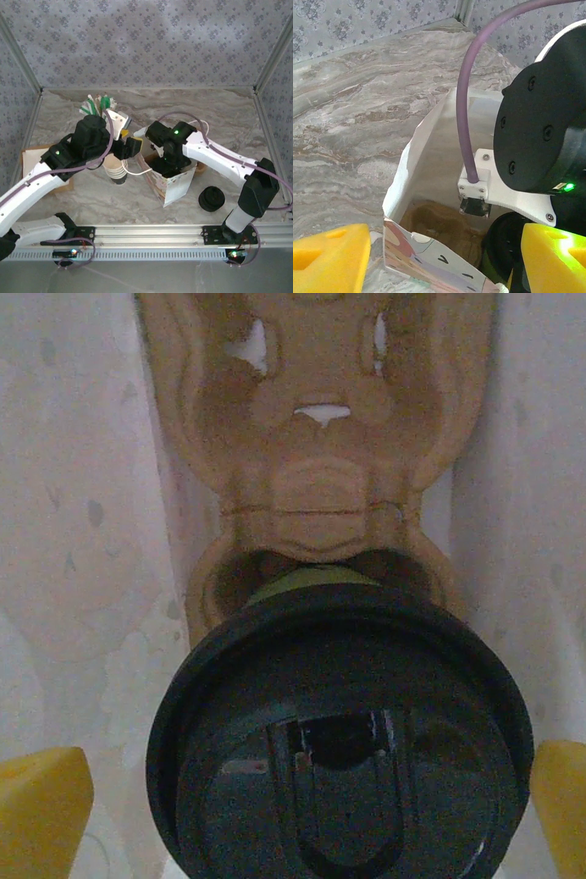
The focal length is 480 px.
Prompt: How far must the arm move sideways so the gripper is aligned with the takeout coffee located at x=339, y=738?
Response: Right 0.5 centimeters

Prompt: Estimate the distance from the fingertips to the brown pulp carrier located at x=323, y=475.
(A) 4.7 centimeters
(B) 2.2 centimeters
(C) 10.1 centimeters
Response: C

